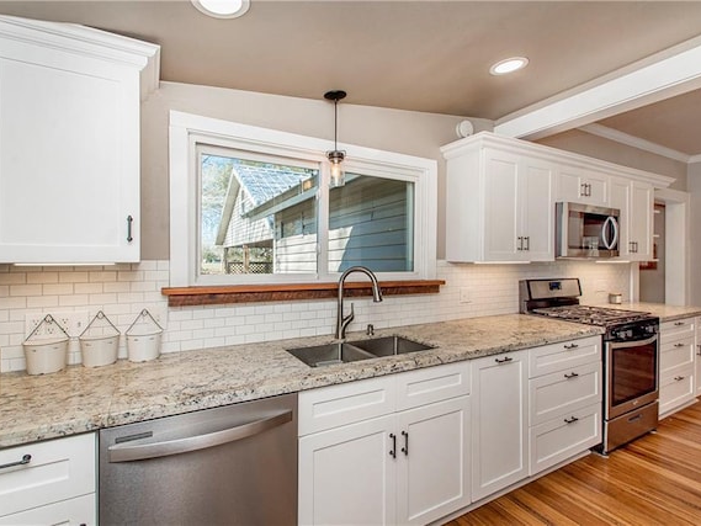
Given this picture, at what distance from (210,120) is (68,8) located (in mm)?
704

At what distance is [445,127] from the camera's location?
2.76 metres

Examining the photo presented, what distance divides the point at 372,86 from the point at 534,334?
69.4 inches

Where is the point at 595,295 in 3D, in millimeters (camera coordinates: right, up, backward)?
(2447, -320, -3780)

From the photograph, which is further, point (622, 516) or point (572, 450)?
point (572, 450)

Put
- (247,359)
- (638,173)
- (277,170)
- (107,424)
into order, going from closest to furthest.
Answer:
(107,424)
(247,359)
(277,170)
(638,173)

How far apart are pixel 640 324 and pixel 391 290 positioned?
1844 millimetres

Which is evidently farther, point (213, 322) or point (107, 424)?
point (213, 322)

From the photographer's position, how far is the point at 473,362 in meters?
1.94

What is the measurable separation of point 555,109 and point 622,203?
4.90ft

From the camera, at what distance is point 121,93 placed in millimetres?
1436

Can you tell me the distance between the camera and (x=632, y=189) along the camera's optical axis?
11.3 feet

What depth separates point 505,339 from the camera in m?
2.17

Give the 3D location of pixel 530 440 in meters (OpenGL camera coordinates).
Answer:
(1.04, -1.03, -2.19)

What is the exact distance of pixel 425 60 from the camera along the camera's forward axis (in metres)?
1.89

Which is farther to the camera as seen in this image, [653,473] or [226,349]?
[653,473]

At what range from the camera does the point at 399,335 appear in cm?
228

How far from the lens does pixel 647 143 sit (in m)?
4.07

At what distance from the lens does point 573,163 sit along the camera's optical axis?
9.72 feet

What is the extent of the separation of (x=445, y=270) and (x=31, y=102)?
244cm

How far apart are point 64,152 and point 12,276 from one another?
61 cm

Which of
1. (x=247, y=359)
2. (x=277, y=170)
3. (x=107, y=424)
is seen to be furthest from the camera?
(x=277, y=170)

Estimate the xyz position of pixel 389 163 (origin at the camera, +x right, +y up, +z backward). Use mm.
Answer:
(263, 674, -2515)
